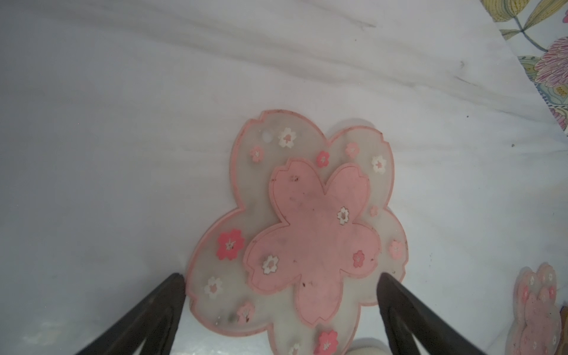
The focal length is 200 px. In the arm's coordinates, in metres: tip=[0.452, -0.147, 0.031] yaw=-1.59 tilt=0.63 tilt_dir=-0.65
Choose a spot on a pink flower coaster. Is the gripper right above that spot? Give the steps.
Pink flower coaster: at (288, 263)
Going straight down, the gripper lands at: (264, 269)
Error right in the image ≈ 0.016 m
Error up in the image ≈ 0.000 m
Image right, in the arm's axes = (cos(yaw), sin(yaw)) = (cos(-1.59), sin(-1.59)) = (-0.019, -1.000)
Image up, in the arm's axes = (-sin(yaw), cos(yaw)) = (1.000, -0.019)
Move = error right * image right + error up * image up = 0.016 * (-0.019, -1.000) + 0.000 * (1.000, -0.019) = (0.000, -0.016) m
Goal = tip + move = (0.452, -0.147) + (0.000, -0.016) = (0.452, -0.163) m
Length of the move = sqrt(0.000^2 + (-0.016)^2) = 0.016 m
Lined up (within 0.02 m)? 0.016 < 0.02, so yes
